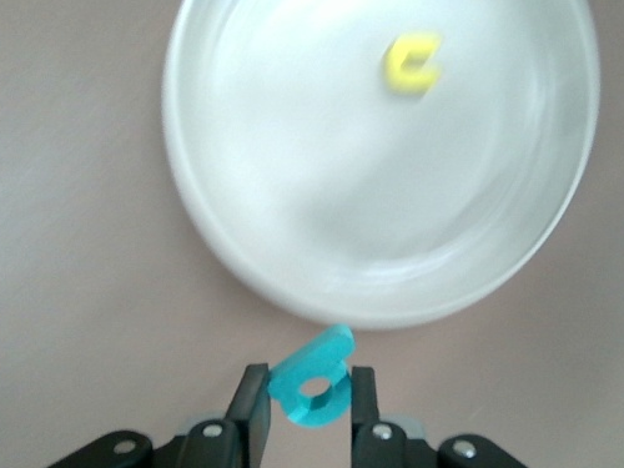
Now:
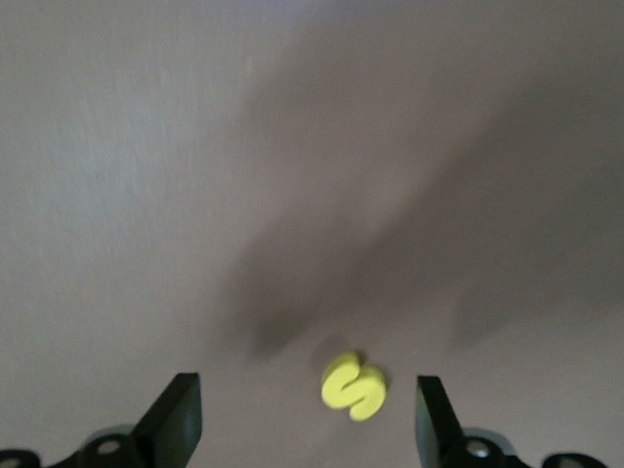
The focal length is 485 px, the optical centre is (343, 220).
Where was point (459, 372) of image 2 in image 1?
out of view
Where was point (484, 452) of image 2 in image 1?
on the gripper
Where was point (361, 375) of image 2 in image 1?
out of view
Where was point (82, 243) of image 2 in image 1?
out of view
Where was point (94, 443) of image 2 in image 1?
on the gripper
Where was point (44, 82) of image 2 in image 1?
out of view
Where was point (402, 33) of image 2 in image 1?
[165, 382]
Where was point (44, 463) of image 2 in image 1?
on the gripper
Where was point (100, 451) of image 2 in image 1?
on the gripper
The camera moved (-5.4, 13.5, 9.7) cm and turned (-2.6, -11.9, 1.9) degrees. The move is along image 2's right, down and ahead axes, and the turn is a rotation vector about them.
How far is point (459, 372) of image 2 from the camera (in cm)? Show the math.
Same point in image 1: out of view, so can't triangulate
Estimated depth ≈ 19.4 cm
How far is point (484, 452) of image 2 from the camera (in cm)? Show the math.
Same point in image 1: it moves with the camera, so can't triangulate
Estimated depth ≈ 10.8 cm
